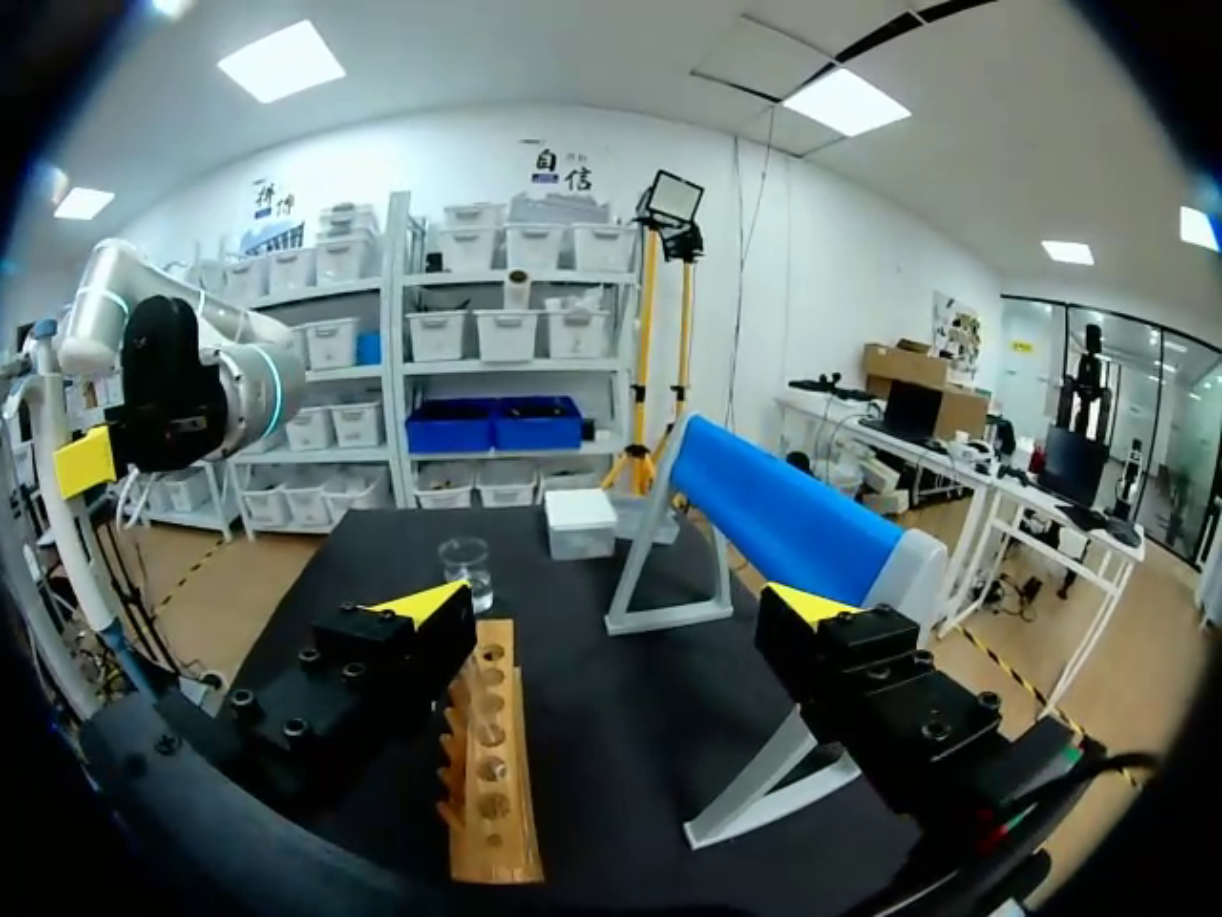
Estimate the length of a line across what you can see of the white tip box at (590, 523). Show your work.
Physical size ≈ 10.8 cm
Edge pixels: (547, 526), (618, 522)
Apparent size = √((618 - 547)² + (526 - 522)²) = 71 px
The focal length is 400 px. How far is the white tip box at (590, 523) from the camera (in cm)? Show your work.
Distance = focal length × physical size / apparent size = 400 × 10.8 / 71 = 60.8 cm
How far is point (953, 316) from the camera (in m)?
3.035
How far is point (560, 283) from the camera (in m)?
2.027
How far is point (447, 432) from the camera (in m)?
1.725
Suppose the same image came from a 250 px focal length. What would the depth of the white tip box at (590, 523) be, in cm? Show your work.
Distance = focal length × physical size / apparent size = 250 × 10.8 / 71 = 38.0 cm
